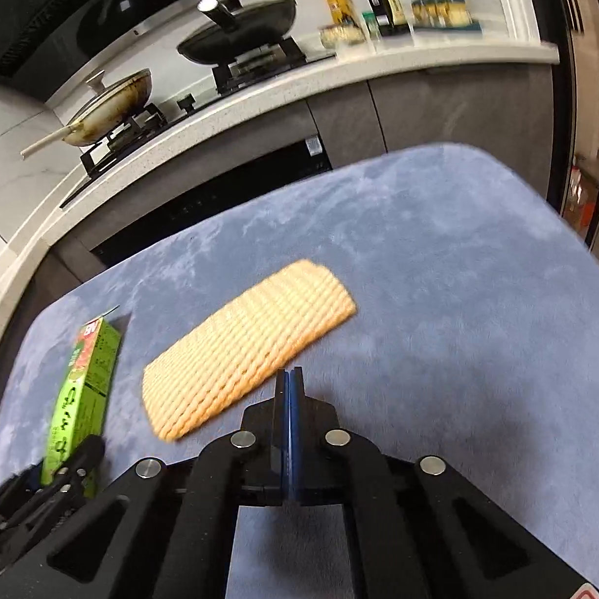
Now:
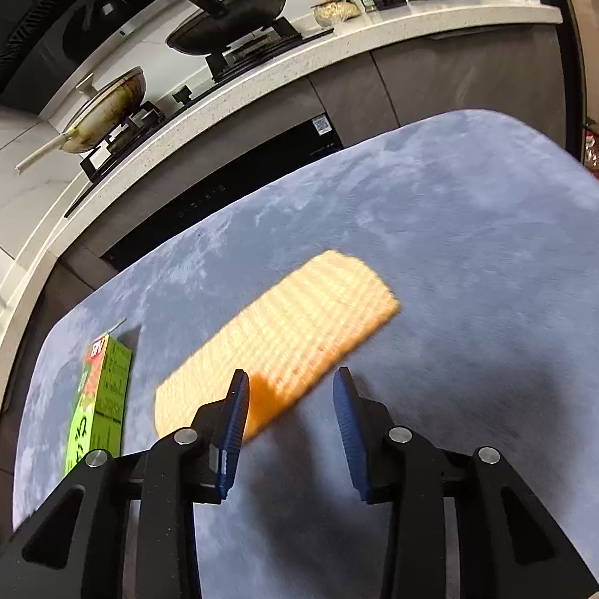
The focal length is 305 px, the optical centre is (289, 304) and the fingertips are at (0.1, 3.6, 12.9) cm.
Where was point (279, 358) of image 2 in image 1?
[254, 344]
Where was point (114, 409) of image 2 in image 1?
[101, 384]
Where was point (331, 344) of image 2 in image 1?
[297, 334]
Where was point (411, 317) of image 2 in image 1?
[366, 320]
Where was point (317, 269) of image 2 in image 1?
[291, 274]
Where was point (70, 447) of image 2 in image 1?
[56, 418]
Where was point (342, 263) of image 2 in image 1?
[312, 270]
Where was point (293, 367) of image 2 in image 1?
[264, 352]
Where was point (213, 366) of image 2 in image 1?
[198, 348]
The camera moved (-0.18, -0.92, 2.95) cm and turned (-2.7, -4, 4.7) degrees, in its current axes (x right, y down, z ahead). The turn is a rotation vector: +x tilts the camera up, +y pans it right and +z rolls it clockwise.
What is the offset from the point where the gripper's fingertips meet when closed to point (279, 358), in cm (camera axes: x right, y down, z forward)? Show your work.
Same point in image 1: (254, 344)
Lens distortion: small
With the camera's turn undone = (254, 344) rotated by (2.7, 4, -4.7) degrees = (278, 331)
Shift in y = 331 - 358 = -27 px
Pixels from centre = 331 - 304 = 27 px
Depth = (focal length * move down - pixels from centre * move ahead) / shift = (305 * (-0.92) - 27 * 2.95) / (-27) = (-280.6 - 79.65) / (-27) = -360.25 / (-27) = 13.3 cm
Right of the camera = (x - centre x) * depth / focal length = (279 - 289) * 13.3 / 305 = -0.4 cm
Down from the camera = (y - centre y) * depth / focal length = (358 - 304) * 13.3 / 305 = 2.4 cm
Offset = (right, down, depth) - fingertips = (-0.4, 2.4, 13.3) - (0.1, 3.6, 12.9) = (-0.5, -1.2, 0.4) cm
Between the fingers? maybe
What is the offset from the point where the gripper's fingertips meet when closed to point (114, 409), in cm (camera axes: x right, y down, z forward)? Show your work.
Same point in image 1: (101, 384)
Lens distortion: significant, but it mostly cancels in the depth
With the camera's turn undone = (101, 384) rotated by (2.7, 4, -4.7) degrees = (137, 380)
Shift in y = 380 - 409 = -29 px
Pixels from centre = 380 - 304 = 76 px
Depth = (focal length * move down - pixels from centre * move ahead) / shift = (305 * (-0.92) - 76 * 2.95) / (-29) = (-280.6 - 224.2) / (-29) = -504.8 / (-29) = 17.4 cm
Right of the camera: about -11.9 cm
Down from the camera: about 7.2 cm
Offset = (right, down, depth) - fingertips = (-11.9, 7.2, 17.4) - (0.1, 3.6, 12.9) = (-12.0, 3.6, 4.5) cm
Between the fingers? no
